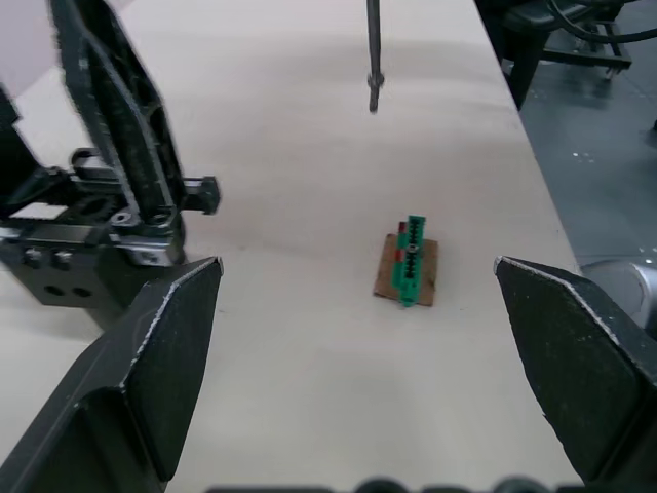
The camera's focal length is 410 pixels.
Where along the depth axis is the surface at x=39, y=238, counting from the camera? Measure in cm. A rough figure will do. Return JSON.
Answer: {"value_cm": 14}
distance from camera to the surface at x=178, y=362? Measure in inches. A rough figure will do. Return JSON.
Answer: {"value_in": 3}
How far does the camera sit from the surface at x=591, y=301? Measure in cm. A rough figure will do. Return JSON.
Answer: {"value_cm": 7}
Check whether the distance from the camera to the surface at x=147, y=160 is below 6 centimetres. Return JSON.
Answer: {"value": false}
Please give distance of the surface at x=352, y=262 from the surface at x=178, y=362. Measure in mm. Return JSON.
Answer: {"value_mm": 137}
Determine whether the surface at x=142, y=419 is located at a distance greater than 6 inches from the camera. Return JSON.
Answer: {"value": false}
